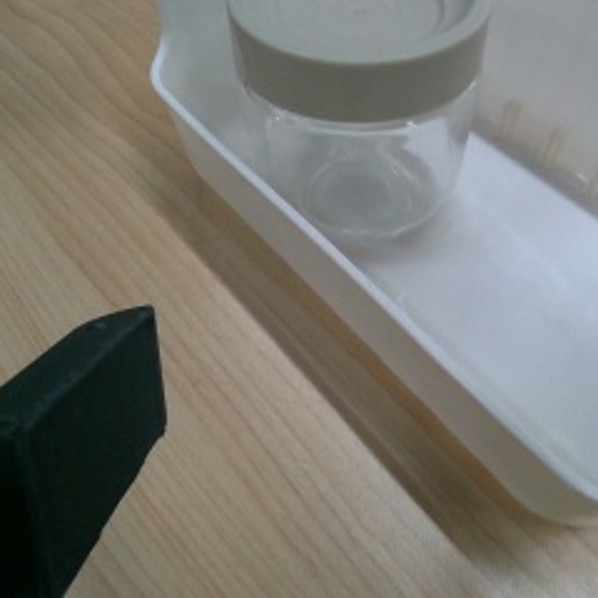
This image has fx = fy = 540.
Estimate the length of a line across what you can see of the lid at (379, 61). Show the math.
Physical size ≈ 6.9 cm
Edge pixels: (237, 61), (479, 61)
Size in the image = 479 − 237 = 242 px
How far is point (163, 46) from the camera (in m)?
0.205
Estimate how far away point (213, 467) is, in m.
0.170
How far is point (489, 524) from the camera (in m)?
0.161
